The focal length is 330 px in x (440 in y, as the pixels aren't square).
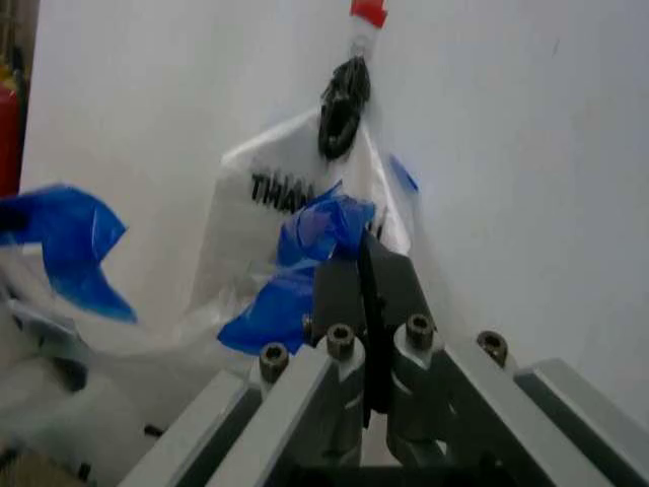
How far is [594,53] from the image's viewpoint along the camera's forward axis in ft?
1.366

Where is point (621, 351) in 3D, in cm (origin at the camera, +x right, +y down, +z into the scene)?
(37.9, 10.1, 41.5)

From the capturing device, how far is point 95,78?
71.1 cm

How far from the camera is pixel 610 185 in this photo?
16.31 inches

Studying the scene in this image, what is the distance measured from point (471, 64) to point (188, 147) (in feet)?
1.642

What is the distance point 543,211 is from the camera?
17.32 inches

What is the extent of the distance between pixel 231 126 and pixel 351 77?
23.3 centimetres

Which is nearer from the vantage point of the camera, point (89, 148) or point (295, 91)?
point (295, 91)

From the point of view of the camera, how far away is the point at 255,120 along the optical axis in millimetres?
585

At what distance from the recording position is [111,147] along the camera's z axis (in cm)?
70.2

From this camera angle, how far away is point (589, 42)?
16.46 inches

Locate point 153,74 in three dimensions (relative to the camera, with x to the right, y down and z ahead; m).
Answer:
(-0.336, -0.256, 0.659)

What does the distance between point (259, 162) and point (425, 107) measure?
0.258 metres

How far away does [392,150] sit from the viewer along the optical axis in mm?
505

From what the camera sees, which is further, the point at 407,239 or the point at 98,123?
the point at 98,123

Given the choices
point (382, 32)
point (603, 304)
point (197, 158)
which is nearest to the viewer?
point (603, 304)

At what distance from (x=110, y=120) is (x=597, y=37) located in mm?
850

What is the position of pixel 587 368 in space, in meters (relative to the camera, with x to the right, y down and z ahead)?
(0.347, 0.121, 0.427)

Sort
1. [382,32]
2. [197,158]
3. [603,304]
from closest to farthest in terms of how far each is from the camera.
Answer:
[603,304], [382,32], [197,158]

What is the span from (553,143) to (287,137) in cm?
37.0

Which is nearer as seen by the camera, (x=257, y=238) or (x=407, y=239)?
(x=407, y=239)

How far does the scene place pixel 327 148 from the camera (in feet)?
1.659

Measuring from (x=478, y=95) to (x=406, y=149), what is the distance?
111 millimetres
